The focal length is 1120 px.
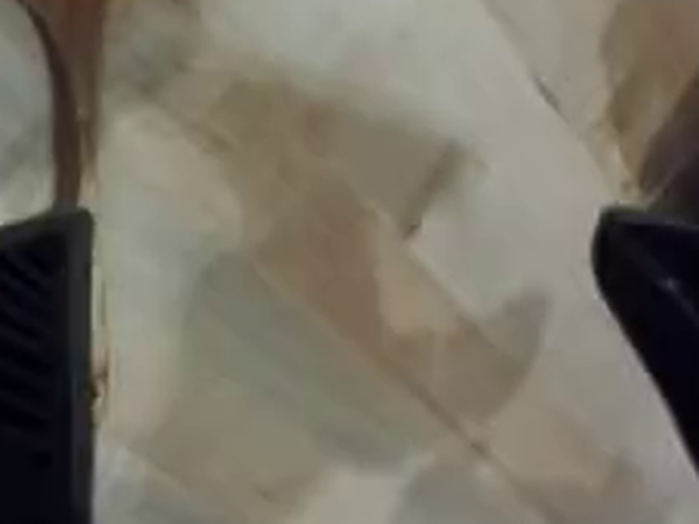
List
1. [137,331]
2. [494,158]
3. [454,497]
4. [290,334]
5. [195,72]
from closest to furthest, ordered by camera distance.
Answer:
[195,72] < [137,331] < [290,334] < [494,158] < [454,497]

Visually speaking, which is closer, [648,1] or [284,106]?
[284,106]

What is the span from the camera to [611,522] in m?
0.676

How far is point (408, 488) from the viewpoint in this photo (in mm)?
559

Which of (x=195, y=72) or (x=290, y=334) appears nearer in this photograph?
(x=195, y=72)

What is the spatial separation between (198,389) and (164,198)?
0.088 m

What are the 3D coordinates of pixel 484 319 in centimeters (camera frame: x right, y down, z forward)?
(5.9, 2.5, 54.5)

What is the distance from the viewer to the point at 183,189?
41.0cm

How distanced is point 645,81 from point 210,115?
232 millimetres

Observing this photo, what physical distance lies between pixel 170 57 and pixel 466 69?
0.465 feet

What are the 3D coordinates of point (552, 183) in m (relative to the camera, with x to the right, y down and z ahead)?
(0.088, -0.036, 0.537)

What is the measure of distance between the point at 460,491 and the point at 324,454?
0.321 feet

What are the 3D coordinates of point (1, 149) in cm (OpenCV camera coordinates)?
(-11.4, -3.7, 35.7)

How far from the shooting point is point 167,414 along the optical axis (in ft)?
1.471

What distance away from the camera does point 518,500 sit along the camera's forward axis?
0.616 m

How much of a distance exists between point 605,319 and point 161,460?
0.251m

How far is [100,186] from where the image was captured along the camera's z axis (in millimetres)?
386

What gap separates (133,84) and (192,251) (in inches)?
2.91

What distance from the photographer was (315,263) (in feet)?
1.527

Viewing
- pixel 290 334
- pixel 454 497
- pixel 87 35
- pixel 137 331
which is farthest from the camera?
pixel 454 497

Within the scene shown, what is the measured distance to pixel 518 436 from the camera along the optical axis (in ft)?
1.952

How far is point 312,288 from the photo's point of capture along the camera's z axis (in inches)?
18.49

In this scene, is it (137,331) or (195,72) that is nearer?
(195,72)
